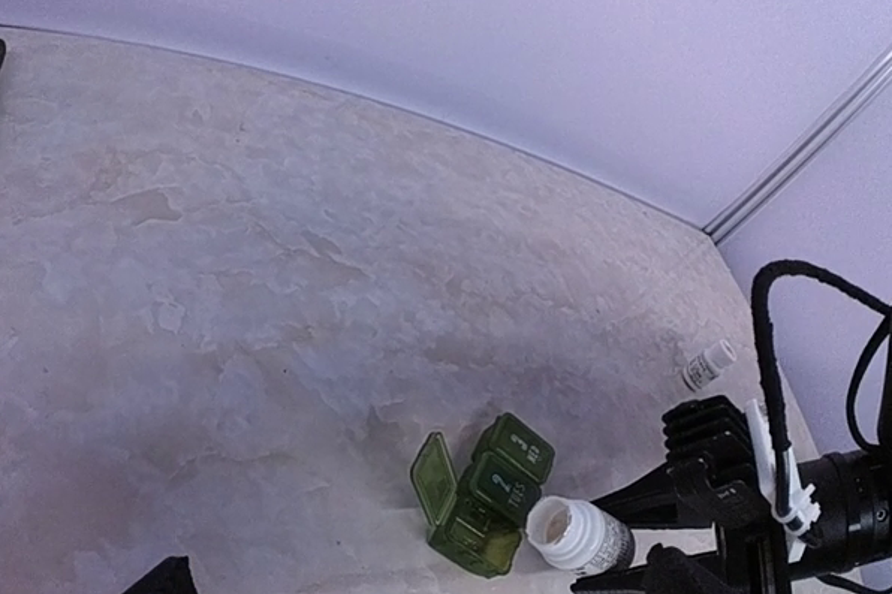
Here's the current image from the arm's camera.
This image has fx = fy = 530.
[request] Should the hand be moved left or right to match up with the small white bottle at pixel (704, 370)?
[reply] Right.
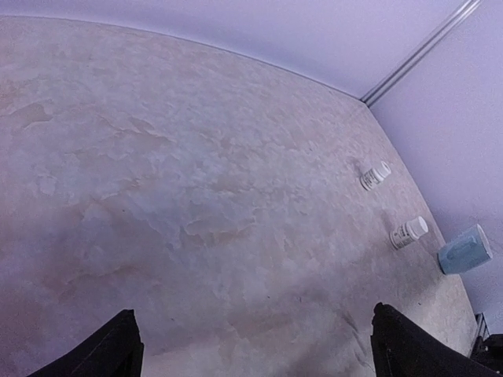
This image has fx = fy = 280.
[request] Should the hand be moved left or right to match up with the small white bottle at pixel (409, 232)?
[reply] Right.
